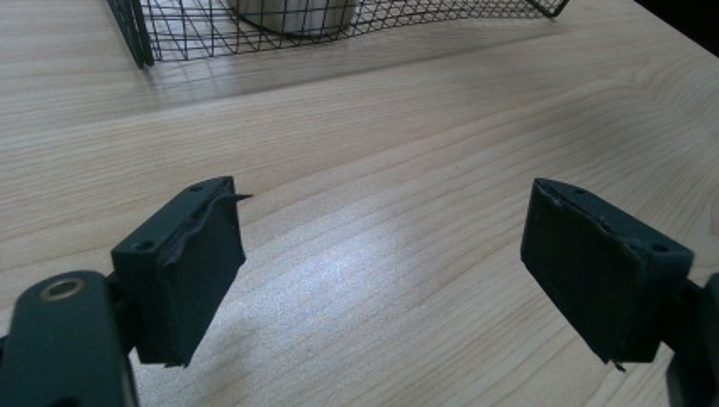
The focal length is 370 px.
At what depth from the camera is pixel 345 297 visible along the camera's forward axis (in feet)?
0.483

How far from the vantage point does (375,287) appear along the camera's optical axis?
0.153 m

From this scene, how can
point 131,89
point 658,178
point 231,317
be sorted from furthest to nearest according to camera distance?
point 658,178, point 131,89, point 231,317

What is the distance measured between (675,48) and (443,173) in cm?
38.9

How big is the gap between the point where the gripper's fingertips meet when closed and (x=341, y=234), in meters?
0.060

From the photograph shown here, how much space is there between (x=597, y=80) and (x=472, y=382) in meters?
0.287

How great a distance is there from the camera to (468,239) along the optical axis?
179 millimetres

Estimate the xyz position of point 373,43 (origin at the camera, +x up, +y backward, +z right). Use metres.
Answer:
(0.111, -0.255, 0.010)

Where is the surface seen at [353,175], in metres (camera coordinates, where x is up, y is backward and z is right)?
(0.014, -0.183, -0.003)

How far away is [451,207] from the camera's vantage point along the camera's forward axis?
0.188 meters

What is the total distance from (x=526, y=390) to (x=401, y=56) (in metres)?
0.210

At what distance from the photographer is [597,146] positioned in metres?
0.251

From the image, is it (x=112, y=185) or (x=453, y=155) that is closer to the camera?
(x=112, y=185)

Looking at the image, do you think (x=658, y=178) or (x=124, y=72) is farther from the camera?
(x=658, y=178)

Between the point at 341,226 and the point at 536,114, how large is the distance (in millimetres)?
174

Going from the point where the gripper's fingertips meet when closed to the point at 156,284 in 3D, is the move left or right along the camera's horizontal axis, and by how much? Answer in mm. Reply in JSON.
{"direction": "left", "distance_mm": 41}

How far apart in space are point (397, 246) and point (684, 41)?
47.8cm

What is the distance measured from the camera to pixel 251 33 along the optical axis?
228 millimetres

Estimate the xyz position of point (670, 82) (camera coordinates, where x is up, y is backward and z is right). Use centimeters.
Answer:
(11.5, -34.4, 29.3)

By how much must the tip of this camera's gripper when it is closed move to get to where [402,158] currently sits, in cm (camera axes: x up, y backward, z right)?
(2.0, -9.1, 1.9)

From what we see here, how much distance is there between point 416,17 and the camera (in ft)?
0.952

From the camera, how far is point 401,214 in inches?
6.97

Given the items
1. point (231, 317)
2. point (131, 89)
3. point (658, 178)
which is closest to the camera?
point (231, 317)

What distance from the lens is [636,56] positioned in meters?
0.358

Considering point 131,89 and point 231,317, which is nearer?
point 231,317

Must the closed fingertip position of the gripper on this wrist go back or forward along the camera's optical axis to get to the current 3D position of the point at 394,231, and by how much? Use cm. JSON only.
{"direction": "forward", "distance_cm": 6.3}

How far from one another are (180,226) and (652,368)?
0.658 feet
